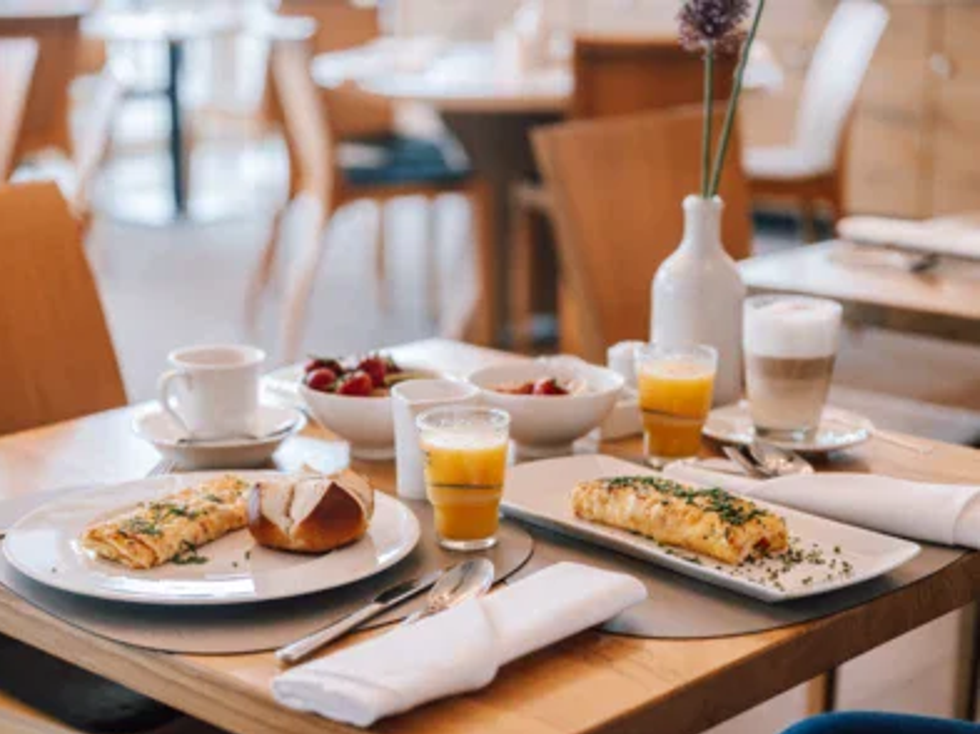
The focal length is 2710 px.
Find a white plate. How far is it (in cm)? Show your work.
Position in the image: (754, 582)
Opposite edges: (504, 493), (903, 562)
Size in the image = √((903 − 504)² + (562 − 493)²) = 405 px
Real size ≈ 28.6 cm
Depth = focal length × real size / size in the image = 2710 × 28.6 / 405 = 191.4 cm
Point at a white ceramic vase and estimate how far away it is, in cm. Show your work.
Position in the image: (701, 295)
Opposite edges: (689, 195), (716, 403)
Size in the image = √((716 − 689)² + (403 − 195)²) = 210 px
Real size ≈ 17.7 cm
Depth = focal length × real size / size in the image = 2710 × 17.7 / 210 = 228.4 cm
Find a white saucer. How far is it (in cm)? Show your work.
Position in the image: (821, 443)
Opposite edges: (706, 425), (871, 433)
Size in the image = √((871 − 706)² + (433 − 425)²) = 165 px
Real size ≈ 13.6 cm
Depth = focal length × real size / size in the image = 2710 × 13.6 / 165 = 223.4 cm
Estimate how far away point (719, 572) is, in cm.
183.4
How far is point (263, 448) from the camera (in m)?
2.163
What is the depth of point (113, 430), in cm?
228.1
